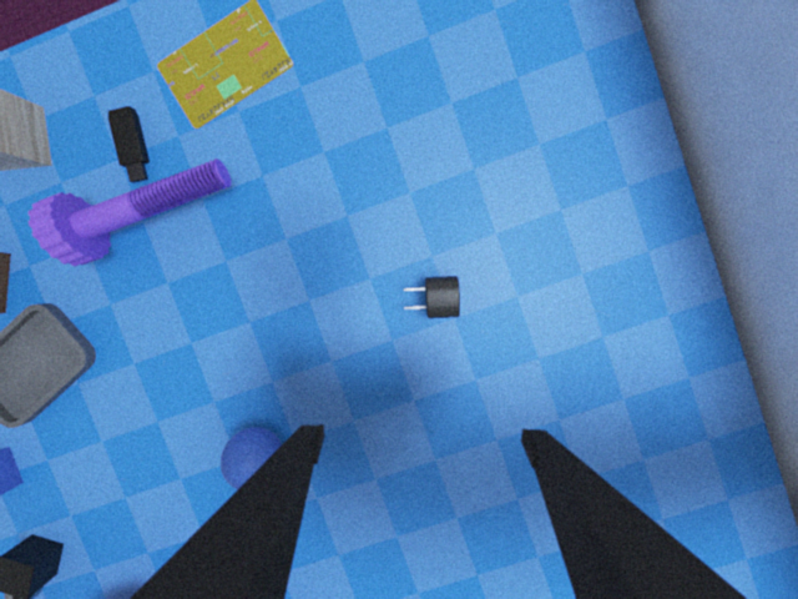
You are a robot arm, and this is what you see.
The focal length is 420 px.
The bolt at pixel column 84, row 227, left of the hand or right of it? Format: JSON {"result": "left"}
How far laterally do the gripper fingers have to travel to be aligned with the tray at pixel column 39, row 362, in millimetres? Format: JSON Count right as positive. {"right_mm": -285}
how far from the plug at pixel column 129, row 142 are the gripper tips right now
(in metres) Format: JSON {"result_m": 0.30}
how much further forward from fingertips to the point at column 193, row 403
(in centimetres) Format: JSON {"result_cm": 15}
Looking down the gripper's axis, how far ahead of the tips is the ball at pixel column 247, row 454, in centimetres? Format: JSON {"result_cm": 10}
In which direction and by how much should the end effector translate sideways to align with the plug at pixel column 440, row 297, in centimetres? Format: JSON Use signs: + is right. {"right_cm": 2}
